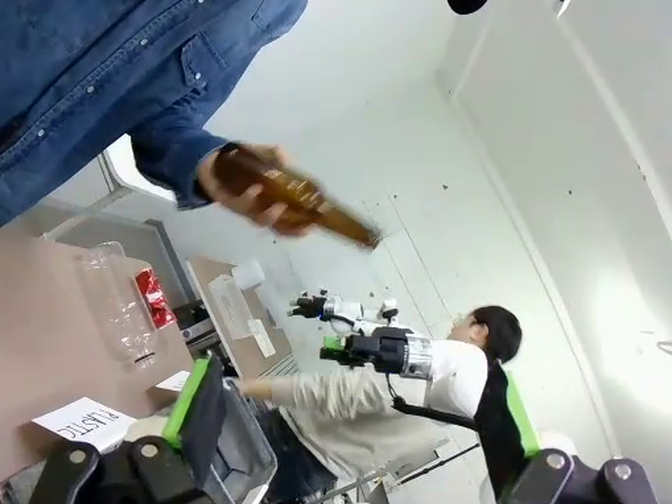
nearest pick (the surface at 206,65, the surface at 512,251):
the surface at 206,65
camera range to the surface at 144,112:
58 cm
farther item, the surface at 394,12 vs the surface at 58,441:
the surface at 394,12
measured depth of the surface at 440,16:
291 cm
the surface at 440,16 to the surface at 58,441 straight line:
320 cm
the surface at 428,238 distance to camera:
372 cm
